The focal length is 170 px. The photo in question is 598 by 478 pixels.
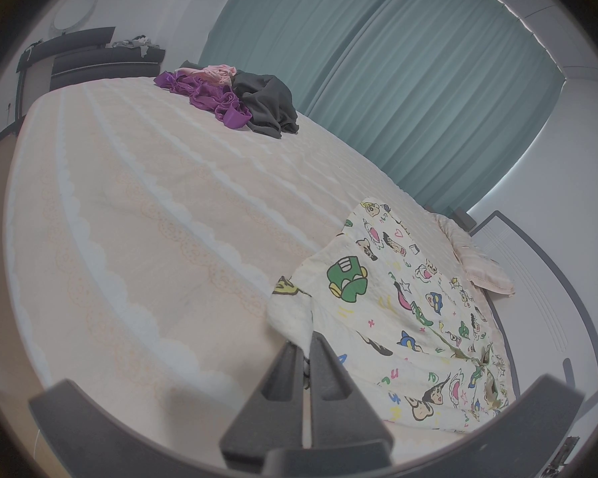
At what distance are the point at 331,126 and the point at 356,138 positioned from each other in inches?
9.47

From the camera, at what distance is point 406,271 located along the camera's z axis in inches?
10.38

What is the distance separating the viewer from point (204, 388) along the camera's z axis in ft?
0.215

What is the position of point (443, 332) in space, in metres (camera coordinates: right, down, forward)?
(0.221, 0.143, 0.193)

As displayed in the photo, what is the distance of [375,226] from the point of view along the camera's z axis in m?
0.314

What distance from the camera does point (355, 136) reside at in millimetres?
1296

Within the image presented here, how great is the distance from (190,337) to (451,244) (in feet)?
3.700

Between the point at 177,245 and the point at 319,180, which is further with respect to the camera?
the point at 319,180

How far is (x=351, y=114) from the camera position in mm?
1209

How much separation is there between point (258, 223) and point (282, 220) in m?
0.031

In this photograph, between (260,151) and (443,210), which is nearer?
(260,151)

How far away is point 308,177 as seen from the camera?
12.38 inches

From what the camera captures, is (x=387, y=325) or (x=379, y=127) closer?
(x=387, y=325)

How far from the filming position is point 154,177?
0.137m

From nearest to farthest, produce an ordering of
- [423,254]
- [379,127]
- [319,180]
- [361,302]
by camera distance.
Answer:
[361,302]
[319,180]
[423,254]
[379,127]

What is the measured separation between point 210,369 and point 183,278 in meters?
0.059

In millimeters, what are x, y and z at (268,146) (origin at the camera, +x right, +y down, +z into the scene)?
(-64, -189, 327)

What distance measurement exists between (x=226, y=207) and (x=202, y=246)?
0.054 metres

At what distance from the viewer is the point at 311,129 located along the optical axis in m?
0.756

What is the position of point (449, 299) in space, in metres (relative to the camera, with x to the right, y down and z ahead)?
(0.311, 0.123, 0.271)

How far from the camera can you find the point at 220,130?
279mm

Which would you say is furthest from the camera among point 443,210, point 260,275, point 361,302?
point 443,210

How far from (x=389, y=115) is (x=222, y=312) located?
1640 mm
